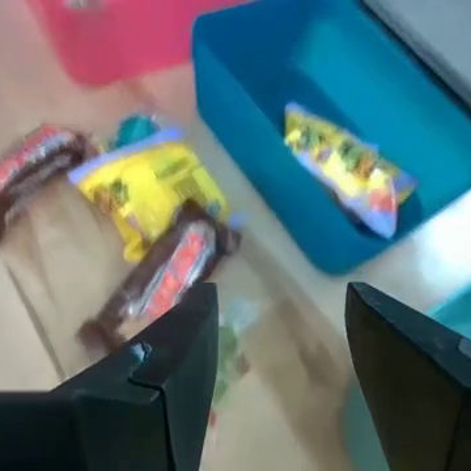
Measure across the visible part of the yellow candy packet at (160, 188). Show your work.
Physical size ≈ 6.8 cm
Edges: (107, 213), (204, 168)
Size in pixels = sqrt((204 - 107)^2 + (213 - 168)^2) = 107 px
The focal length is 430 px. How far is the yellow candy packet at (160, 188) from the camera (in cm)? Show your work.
Distance from the camera = focal length * physical size / size in pixels = 430 * 6.8 / 107 = 27.3 cm
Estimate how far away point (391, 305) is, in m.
0.093
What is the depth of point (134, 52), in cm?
30.2
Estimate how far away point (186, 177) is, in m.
0.274
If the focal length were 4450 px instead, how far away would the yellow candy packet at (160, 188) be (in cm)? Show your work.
Distance from the camera = focal length * physical size / size in pixels = 4450 * 6.8 / 107 = 282.8 cm
